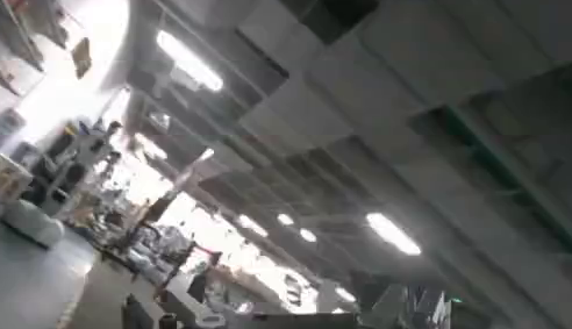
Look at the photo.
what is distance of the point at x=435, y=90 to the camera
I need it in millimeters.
Roughly 3441mm
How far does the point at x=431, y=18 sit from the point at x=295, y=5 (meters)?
Roughly 2.089m
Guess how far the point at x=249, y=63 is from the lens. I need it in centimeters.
Roughly 623.9cm
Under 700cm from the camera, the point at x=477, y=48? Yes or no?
Yes
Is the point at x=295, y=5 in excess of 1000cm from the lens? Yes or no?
No
